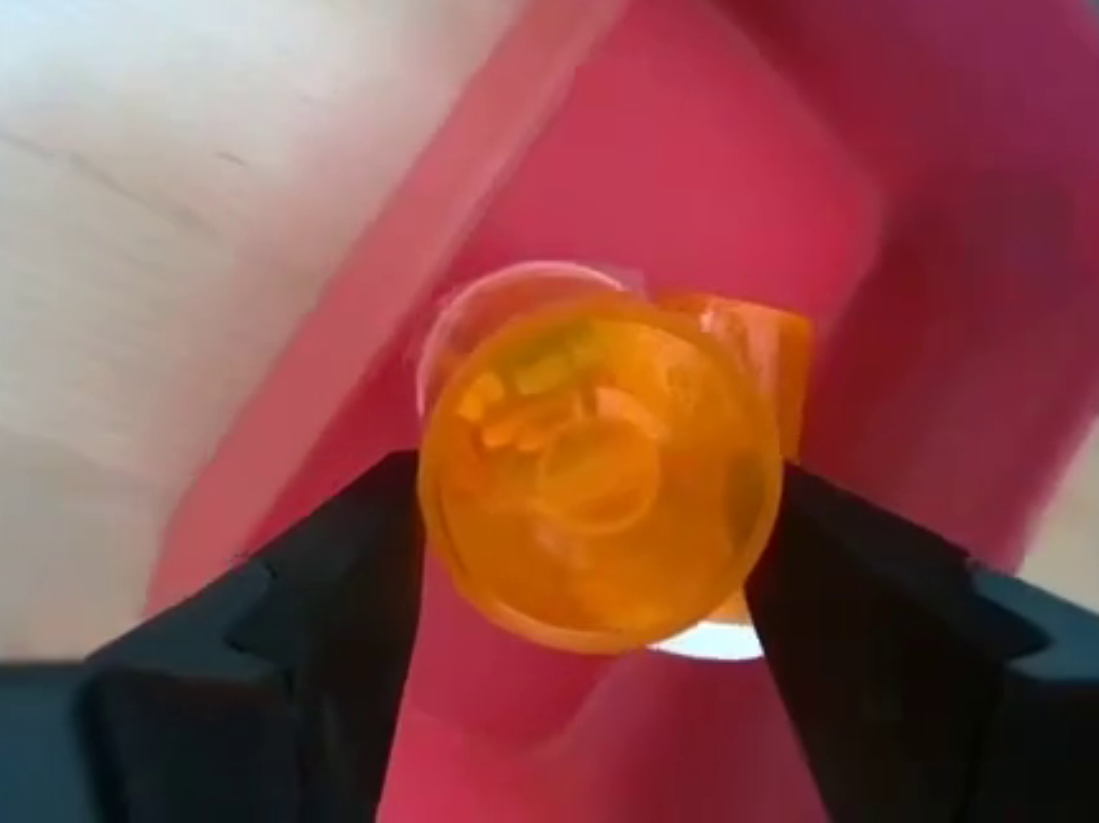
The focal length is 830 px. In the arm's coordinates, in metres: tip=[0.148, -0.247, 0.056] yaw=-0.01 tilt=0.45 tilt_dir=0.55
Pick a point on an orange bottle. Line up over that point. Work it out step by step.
Orange bottle: pixel (599, 471)
Going straight down, the gripper lands at: (570, 502)
Offset right in the image ~ -0.008 m (measured parallel to the ground, though from here the point appears right of the landing spot)
Offset up in the image ~ 0.010 m
Image right, in the arm's axes = (cos(yaw), sin(yaw)) = (cos(-0.01), sin(-0.01)) = (1.000, -0.010)
Image up, in the arm's axes = (-sin(yaw), cos(yaw)) = (0.010, 1.000)
Move = offset right * image right + offset up * image up = -0.008 * (1.000, -0.010) + 0.010 * (0.010, 1.000) = (-0.008, 0.010) m
Goal = tip + move = (0.148, -0.247) + (-0.008, 0.010) = (0.140, -0.237) m
Length of the move = sqrt((-0.008)**2 + 0.010**2) = 0.013 m
Lined up before the move (within 0.02 m)? 0.013 < 0.02, so yes
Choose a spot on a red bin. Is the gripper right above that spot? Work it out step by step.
Red bin: pixel (957, 208)
Going straight down, the gripper lands at: (570, 502)
Offset right in the image ~ 0.130 m
Offset up in the image ~ 0.043 m
Image right, in the arm's axes = (cos(yaw), sin(yaw)) = (cos(-0.01), sin(-0.01)) = (1.000, -0.010)
Image up, in the arm's axes = (-sin(yaw), cos(yaw)) = (0.010, 1.000)
Move = offset right * image right + offset up * image up = 0.130 * (1.000, -0.010) + 0.043 * (0.010, 1.000) = (0.130, 0.042) m
Goal = tip + move = (0.148, -0.247) + (0.130, 0.042) = (0.278, -0.205) m
Length of the move = sqrt(0.130**2 + 0.042**2) = 0.137 m
Lined up (within 0.02 m)? 0.137 >= 0.02, so no
